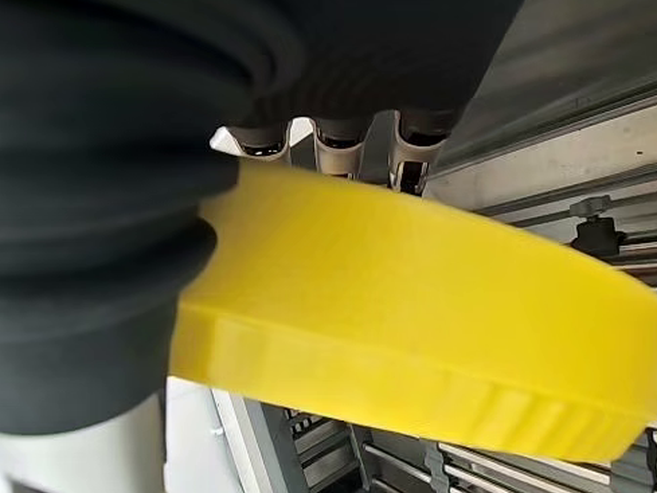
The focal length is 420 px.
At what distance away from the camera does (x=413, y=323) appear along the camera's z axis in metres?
0.092

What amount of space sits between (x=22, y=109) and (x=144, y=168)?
0.046 ft

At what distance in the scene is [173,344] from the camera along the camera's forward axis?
0.095 meters

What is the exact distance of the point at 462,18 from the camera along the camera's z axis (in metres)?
0.076

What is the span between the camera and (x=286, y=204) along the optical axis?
9.4 centimetres

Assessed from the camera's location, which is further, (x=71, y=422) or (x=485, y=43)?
(x=485, y=43)

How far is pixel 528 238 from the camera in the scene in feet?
0.311

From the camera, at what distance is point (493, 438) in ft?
0.319

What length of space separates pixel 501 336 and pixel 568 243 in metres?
0.070

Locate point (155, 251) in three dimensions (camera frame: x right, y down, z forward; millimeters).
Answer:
(-26, 1, 63)

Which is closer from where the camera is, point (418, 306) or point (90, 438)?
point (90, 438)

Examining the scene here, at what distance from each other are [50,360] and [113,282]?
0.015 m

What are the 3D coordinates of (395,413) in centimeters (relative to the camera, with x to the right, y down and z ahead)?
(1.6, 4.0, 9.8)

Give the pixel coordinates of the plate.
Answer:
(452, 317)

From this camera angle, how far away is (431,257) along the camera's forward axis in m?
0.094

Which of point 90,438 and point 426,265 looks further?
point 426,265

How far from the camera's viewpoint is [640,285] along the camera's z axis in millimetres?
103
